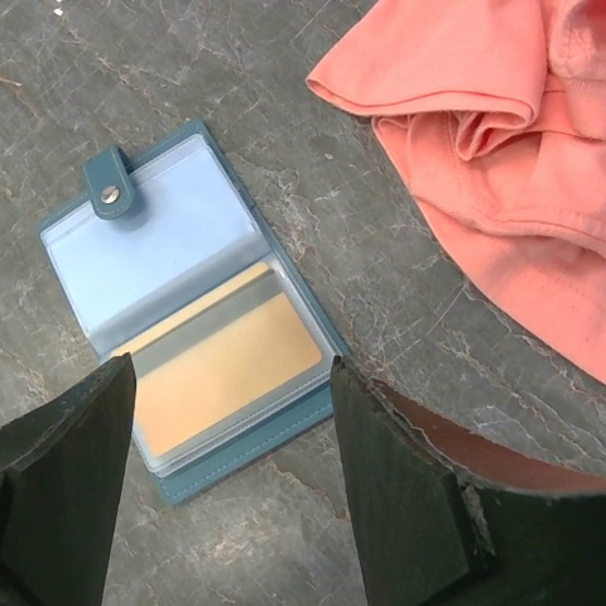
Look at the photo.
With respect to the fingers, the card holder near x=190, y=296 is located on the left.
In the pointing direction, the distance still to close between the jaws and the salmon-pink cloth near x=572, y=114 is 4.0 in.
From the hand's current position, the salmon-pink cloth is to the right.
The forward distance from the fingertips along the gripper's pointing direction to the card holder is 3.2 in.
